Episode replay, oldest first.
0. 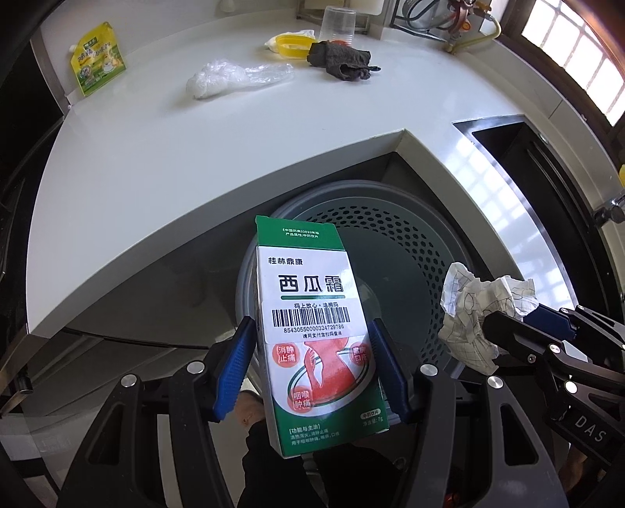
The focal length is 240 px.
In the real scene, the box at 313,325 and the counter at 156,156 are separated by 218 millimetres, point to point.
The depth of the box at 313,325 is 103 millimetres.
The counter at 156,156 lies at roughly 184 millimetres from the camera.
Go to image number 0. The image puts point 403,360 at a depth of 83 millimetres.
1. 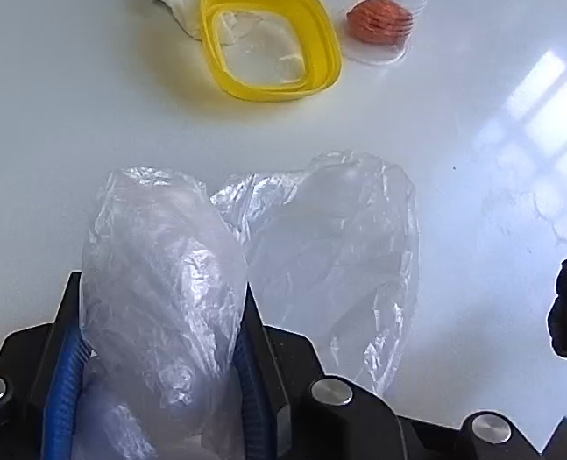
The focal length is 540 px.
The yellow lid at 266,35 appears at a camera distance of 276 millimetres.
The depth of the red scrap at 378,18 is 288 millimetres.
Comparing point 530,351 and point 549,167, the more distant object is point 549,167.
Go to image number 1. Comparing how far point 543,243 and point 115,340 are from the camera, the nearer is point 115,340.
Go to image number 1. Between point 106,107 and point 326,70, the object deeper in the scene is point 326,70.
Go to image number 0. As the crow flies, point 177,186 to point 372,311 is 415 millimetres.
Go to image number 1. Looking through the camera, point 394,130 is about 277 millimetres away.
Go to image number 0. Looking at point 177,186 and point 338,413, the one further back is point 177,186.
